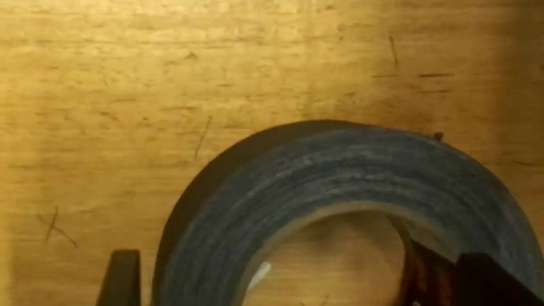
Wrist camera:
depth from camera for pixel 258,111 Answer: 22.2 centimeters
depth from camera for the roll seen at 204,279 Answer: 16.9 centimeters
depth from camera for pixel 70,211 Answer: 21.2 centimeters
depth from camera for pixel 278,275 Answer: 23.1 centimeters
